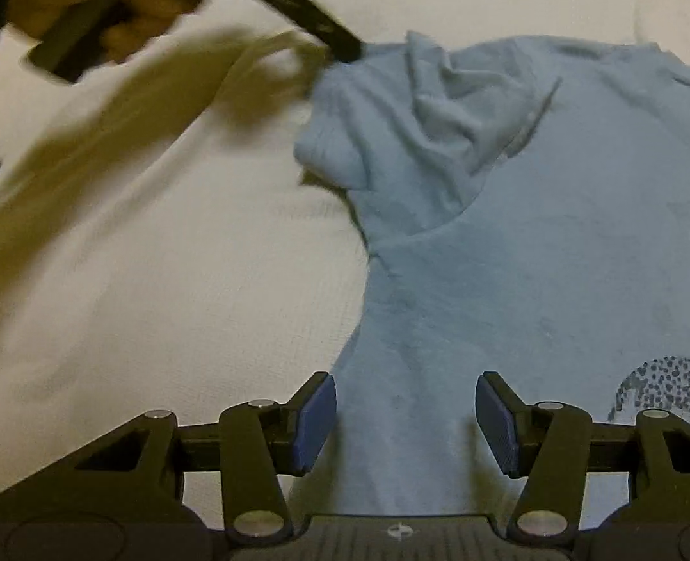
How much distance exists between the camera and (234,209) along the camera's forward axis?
0.918 ft

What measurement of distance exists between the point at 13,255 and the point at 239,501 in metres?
0.351

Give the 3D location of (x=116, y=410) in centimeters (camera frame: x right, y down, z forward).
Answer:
(-13.1, 7.3, 23.8)

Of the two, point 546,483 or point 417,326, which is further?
point 417,326

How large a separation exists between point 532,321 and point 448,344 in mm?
39

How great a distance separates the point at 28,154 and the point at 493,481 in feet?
1.453

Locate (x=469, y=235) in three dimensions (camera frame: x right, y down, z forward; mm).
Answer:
(59, -21, 219)

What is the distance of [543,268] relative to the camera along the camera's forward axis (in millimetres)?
206

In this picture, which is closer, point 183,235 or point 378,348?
point 378,348

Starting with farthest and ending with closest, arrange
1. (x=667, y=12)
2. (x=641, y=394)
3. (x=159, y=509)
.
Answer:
(x=667, y=12) → (x=641, y=394) → (x=159, y=509)

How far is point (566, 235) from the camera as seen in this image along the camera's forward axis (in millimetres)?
210

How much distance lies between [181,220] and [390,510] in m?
0.213

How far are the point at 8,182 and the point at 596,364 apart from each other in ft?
1.537

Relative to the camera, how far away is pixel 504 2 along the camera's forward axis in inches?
12.02

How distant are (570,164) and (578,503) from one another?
21.1 cm

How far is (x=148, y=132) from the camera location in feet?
1.062

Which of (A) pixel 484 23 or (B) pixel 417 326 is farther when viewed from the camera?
(A) pixel 484 23

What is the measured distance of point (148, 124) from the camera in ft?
1.071

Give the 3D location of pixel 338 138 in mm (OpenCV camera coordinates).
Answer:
(-5, -78, 255)

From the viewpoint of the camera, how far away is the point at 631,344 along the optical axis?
0.601ft

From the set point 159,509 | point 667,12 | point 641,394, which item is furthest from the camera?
point 667,12

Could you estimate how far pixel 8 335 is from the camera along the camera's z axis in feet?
0.927

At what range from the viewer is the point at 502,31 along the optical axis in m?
0.294
